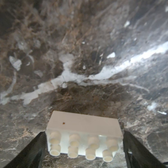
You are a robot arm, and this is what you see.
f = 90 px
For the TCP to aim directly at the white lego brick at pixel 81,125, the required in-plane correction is 0 cm to the left and 2 cm up.
